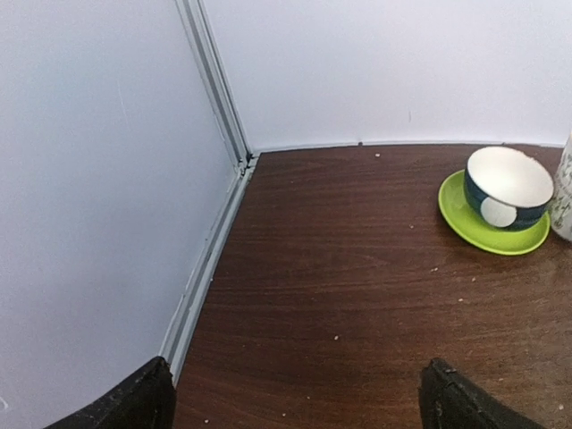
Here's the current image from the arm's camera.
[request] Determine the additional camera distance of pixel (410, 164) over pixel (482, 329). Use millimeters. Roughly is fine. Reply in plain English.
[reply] How much farther pixel (410, 164) is than pixel (482, 329) from the camera: 191mm.
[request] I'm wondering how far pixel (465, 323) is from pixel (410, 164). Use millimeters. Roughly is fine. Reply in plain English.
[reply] Measured in 3D, the distance from pixel (410, 164) to pixel (465, 323) is 258mm.
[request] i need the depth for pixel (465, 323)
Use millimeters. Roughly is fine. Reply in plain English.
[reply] From the lens, pixel (465, 323) is about 245mm away.
